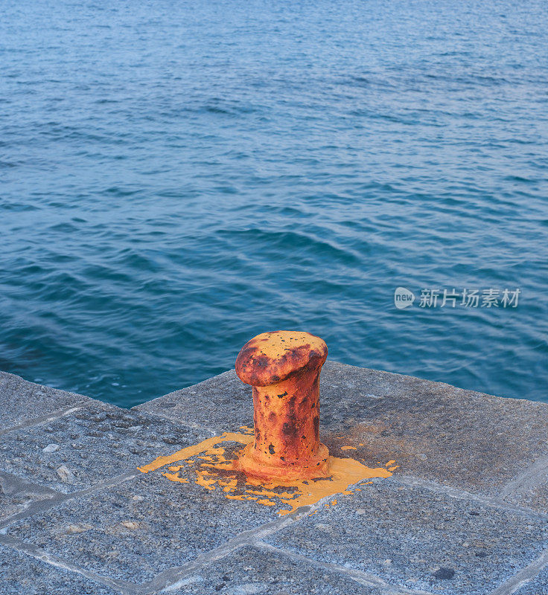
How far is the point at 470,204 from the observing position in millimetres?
10508

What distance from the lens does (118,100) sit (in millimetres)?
19359

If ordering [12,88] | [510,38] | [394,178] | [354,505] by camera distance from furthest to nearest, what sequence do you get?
[510,38]
[12,88]
[394,178]
[354,505]

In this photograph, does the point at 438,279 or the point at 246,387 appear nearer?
the point at 246,387

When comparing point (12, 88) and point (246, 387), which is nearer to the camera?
point (246, 387)

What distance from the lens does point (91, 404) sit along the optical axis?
11.5ft

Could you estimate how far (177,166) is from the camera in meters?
12.8

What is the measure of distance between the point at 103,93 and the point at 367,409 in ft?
61.7

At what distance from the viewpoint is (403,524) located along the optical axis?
2.45 m

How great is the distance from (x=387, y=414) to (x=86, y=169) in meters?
10.9

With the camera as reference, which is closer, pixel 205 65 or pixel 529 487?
pixel 529 487

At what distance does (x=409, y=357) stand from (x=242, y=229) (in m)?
3.95

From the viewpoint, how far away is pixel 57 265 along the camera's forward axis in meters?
8.61

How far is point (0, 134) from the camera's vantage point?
15.5 meters

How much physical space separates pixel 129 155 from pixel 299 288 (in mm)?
7199

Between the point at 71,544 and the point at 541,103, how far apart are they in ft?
57.2

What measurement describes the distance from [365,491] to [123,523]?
0.93m

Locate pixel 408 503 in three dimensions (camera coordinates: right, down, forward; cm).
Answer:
(51, 79, 260)

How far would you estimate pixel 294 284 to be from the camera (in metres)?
8.12

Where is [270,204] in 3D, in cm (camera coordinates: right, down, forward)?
(-5, -145, 1066)

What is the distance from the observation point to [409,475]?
2.85 metres

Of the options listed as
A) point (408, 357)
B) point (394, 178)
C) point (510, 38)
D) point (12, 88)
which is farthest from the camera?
point (510, 38)

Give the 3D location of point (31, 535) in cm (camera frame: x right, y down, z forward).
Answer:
(-83, 82, 235)
